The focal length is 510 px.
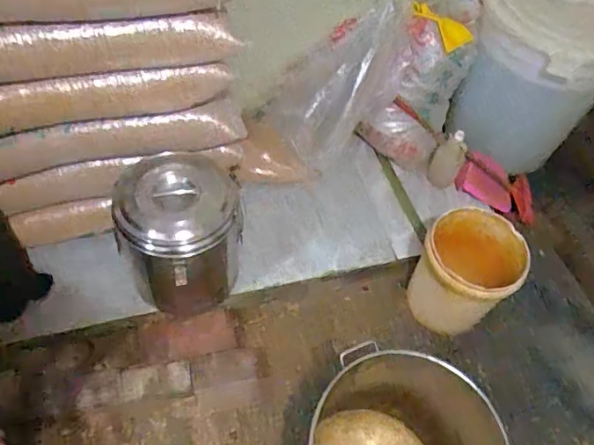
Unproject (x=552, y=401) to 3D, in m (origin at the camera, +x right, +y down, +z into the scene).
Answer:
(0.818, 0.573, 1.634)

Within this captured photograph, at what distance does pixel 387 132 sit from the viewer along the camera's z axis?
6.480ft

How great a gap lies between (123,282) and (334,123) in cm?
94.1

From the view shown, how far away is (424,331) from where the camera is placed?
169.8cm

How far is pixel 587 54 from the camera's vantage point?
188.8 centimetres

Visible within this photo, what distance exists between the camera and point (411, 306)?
170.0 centimetres

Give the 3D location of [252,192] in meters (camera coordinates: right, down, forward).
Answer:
(-0.163, -0.111, 1.872)

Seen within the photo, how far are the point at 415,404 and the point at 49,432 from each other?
3.382 feet

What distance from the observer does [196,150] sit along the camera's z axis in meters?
1.51

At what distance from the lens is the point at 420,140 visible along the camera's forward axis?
2.02m

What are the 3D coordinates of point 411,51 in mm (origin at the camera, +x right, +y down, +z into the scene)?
(414, -618, 1850)

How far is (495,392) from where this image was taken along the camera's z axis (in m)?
1.68

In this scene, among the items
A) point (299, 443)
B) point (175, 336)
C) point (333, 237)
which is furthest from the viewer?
point (333, 237)

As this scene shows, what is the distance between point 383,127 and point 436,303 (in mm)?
703

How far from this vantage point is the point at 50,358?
5.001 ft

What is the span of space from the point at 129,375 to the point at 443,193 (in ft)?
4.39

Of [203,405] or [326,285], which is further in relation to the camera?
[326,285]

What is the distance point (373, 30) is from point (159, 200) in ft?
3.31

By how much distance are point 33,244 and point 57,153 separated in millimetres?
378

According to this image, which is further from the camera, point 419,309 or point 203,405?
point 419,309

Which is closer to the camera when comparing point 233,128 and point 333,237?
point 233,128

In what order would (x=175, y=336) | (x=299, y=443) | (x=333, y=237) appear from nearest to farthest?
(x=299, y=443) < (x=175, y=336) < (x=333, y=237)

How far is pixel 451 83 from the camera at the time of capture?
1.95 meters
